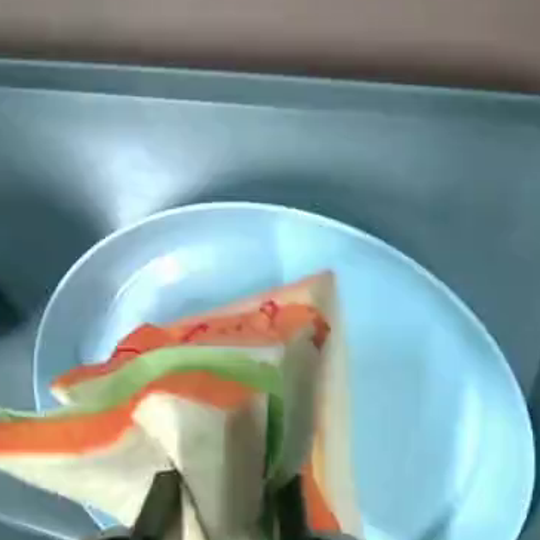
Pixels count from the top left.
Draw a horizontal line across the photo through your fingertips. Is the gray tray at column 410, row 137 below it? no
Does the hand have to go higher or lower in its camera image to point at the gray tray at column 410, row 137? up
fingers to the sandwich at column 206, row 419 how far 3.7cm
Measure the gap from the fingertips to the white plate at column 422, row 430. 7.7cm
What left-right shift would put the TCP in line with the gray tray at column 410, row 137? 5.2cm to the right
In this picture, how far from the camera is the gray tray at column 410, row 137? 16.7cm
